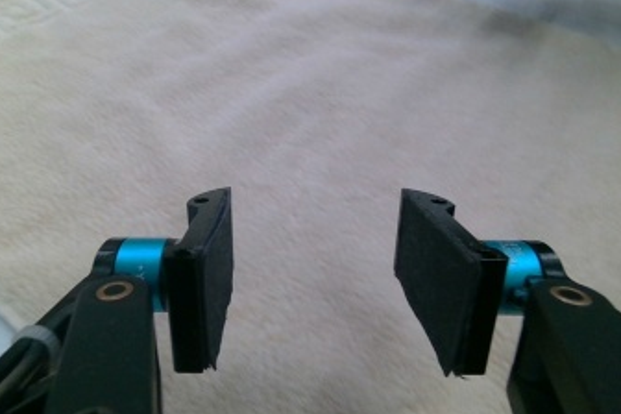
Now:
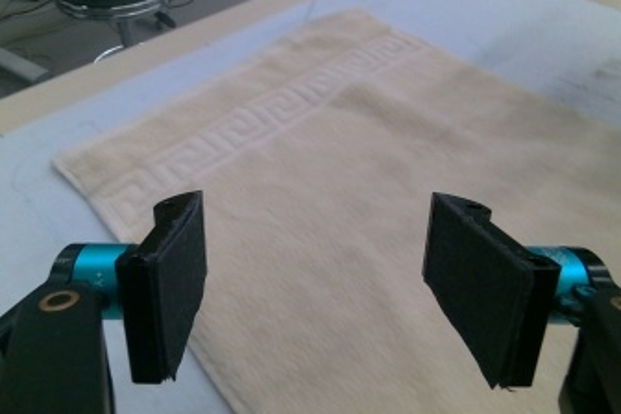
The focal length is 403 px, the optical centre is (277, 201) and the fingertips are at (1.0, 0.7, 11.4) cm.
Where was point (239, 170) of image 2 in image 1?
[6, 51]
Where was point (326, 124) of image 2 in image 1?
[118, 3]
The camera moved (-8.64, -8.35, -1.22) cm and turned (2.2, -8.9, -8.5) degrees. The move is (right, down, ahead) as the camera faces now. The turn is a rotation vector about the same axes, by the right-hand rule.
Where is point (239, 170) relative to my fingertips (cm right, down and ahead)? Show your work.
In image 1: (6, 51)
Lens distortion: small
With the camera's turn undone = (6, 51) rotated by (-2.2, 8.9, 8.5) degrees = (113, 49)
Shift in x = 113 - 239 = -126 px
Pixels from centre = 113 - 277 = -164 px
Depth = (focal length * move right - pixels from centre * move ahead) / shift = (403 * (-8.64) - (-164) * (-1.22)) / (-126) = (-3481.92 - 200.08) / (-126) = -3682 / (-126) = 29.2 cm
Right of the camera = (x - centre x) * depth / focal length = (239 - 277) * 29.2 / 403 = -2.8 cm
Down from the camera = (y - centre y) * depth / focal length = (170 - 201) * 29.2 / 403 = -2.2 cm
From the fingertips = (right, down, depth) - fingertips = (-2.8, -2.2, 29.2) - (1.0, 0.7, 11.4) = (-3.8, -2.9, 17.8) cm
Would the fingertips close on that exact spot? no
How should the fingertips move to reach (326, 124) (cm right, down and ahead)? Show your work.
In image 1: (118, 3)
Lens distortion: small
With the camera's turn undone = (118, 3) rotated by (-2.2, 8.9, 8.5) degrees = (216, 14)
Shift in x = 216 - 326 = -110 px
Pixels from centre = 216 - 277 = -61 px
Depth = (focal length * move right - pixels from centre * move ahead) / shift = (403 * (-8.64) - (-61) * (-1.22)) / (-110) = (-3481.92 - 74.42) / (-110) = -3556.34 / (-110) = 32.3 cm
Right of the camera = (x - centre x) * depth / focal length = (326 - 277) * 32.3 / 403 = 3.9 cm
Down from the camera = (y - centre y) * depth / focal length = (124 - 201) * 32.3 / 403 = -6.2 cm
From the fingertips = (right, down, depth) - fingertips = (3.9, -6.2, 32.3) - (1.0, 0.7, 11.4) = (2.9, -6.9, 20.9) cm
Would the fingertips close on that exact spot? no
